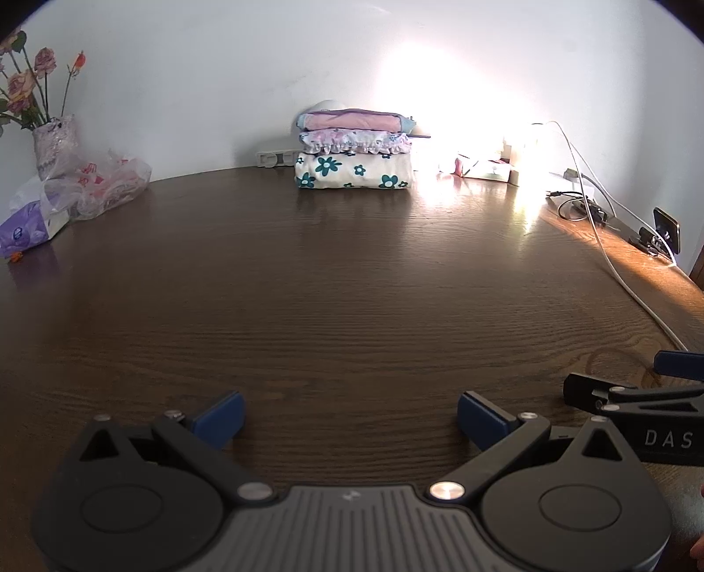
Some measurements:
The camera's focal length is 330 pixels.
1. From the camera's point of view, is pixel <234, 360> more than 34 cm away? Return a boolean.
false
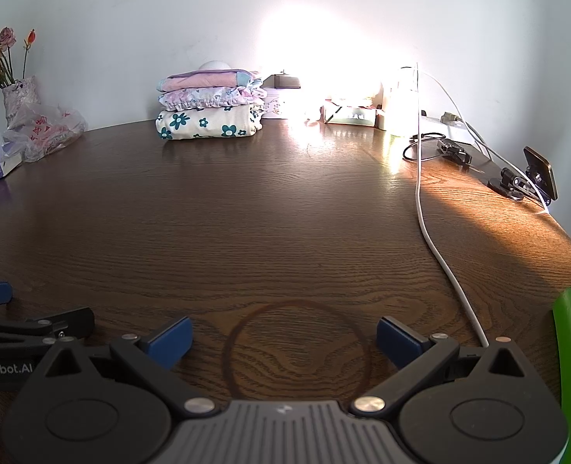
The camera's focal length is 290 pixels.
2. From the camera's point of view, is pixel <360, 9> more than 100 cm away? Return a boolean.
false
